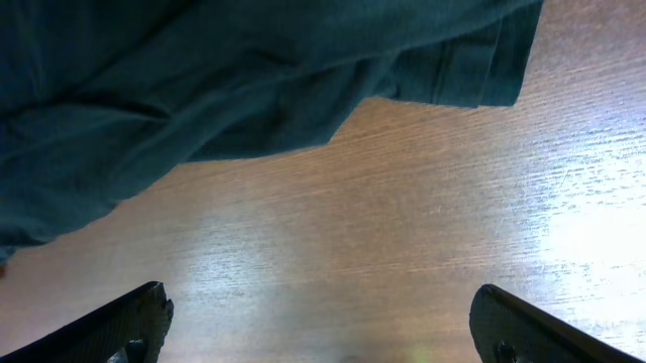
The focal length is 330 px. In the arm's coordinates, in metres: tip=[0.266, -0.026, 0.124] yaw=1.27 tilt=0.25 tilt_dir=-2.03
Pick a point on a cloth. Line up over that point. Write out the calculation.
Cloth: pixel (151, 85)
Going straight down, the gripper lands at: (371, 157)
Gap right in the image ≈ -0.151 m
Gap up in the image ≈ 0.043 m
Image right, in the arm's axes = (cos(yaw), sin(yaw)) = (cos(1.27), sin(1.27)) = (0.296, 0.955)
Image up, in the arm's axes = (-sin(yaw), cos(yaw)) = (-0.955, 0.296)
Move = gap right · image right + gap up · image up = -0.151 · (0.296, 0.955) + 0.043 · (-0.955, 0.296) = (-0.086, -0.131) m
Goal = tip + move = (0.266, -0.026) + (-0.086, -0.131) = (0.180, -0.157) m
Distance to move = √((-0.086)² + (-0.131)²) = 0.157 m
Already lined up (within 0.02 m)? 0.157 ≥ 0.02, so no
